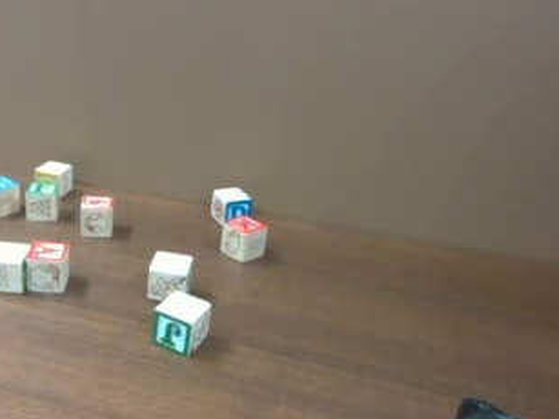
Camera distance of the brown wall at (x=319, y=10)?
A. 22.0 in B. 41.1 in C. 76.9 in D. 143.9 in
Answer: A. 22.0 in
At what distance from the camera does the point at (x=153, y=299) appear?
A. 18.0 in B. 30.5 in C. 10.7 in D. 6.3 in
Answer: A. 18.0 in
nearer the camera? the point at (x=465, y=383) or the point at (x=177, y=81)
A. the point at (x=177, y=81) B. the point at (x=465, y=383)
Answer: B. the point at (x=465, y=383)
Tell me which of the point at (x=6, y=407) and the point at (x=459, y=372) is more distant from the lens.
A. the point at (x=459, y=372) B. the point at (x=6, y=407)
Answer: A. the point at (x=459, y=372)
